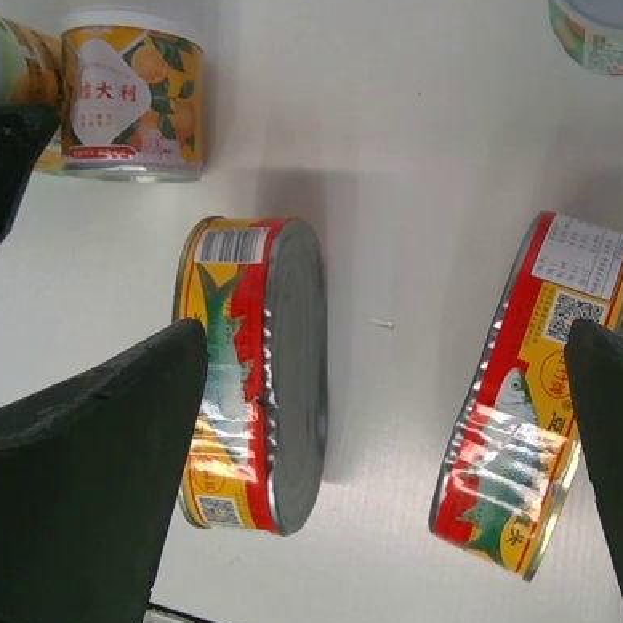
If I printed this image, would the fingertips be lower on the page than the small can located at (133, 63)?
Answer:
yes
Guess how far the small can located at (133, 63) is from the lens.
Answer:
28.3 cm
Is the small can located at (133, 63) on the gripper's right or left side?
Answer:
left
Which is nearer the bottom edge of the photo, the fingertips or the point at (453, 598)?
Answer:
the point at (453, 598)
